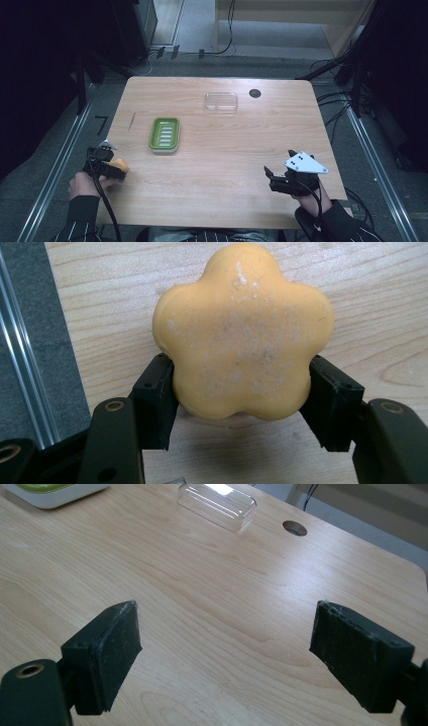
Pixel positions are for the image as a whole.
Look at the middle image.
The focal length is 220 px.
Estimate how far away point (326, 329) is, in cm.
7.2
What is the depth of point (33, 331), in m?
0.788
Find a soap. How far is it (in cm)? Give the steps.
Location: (243, 335)
Endpoints: (172, 287), (308, 393)
Size in pixels = √((308 − 172)² + (393 − 287)²) = 172 px
Actual size ≈ 6.0 cm
Distance from the camera = focal length × actual size / size in pixels = 220 × 6.0 / 172 = 7.7 cm
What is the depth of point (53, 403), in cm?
83.4
